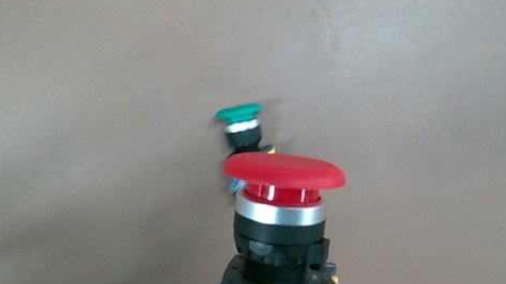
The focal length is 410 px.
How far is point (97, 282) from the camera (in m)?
0.371
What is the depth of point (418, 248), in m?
0.377
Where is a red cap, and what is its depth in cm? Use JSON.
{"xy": [283, 172], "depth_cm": 12.5}
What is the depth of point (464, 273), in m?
0.382
